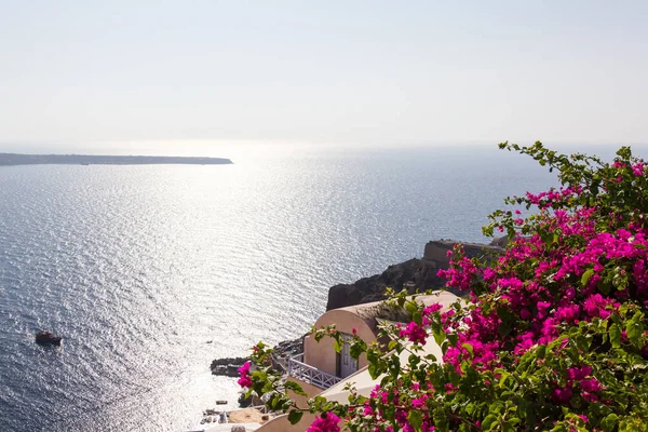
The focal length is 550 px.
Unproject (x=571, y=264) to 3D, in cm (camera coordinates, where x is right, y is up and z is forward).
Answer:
(382, -74, 845)

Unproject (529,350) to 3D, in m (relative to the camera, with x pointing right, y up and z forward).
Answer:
(2.36, -1.54, 6.30)

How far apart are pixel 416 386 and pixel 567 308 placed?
239 centimetres

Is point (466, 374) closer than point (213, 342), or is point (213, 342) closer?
point (466, 374)

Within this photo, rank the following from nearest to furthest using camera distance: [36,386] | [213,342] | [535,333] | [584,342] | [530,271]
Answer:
[584,342], [535,333], [530,271], [36,386], [213,342]

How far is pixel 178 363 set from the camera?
6003cm

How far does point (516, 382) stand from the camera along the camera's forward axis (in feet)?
19.0

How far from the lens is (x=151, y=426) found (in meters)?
47.6

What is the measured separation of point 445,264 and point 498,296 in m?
63.2

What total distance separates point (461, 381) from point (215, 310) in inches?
2868

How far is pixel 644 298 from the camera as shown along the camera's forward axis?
816 centimetres

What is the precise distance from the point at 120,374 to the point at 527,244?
174ft

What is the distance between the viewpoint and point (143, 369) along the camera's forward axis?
57.1m

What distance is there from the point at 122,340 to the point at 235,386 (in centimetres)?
1523

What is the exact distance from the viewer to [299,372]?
2275 centimetres

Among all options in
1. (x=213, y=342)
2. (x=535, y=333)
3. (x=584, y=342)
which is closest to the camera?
(x=584, y=342)

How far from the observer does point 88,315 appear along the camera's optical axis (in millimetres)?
70062

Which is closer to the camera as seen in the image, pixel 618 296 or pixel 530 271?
pixel 618 296

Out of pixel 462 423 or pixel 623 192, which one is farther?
pixel 623 192

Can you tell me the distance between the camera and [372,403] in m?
6.38

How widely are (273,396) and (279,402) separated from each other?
5.2 inches

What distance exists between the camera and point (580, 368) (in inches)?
221

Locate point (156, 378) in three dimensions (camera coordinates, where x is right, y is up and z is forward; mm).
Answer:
(-17068, -16519, 55781)
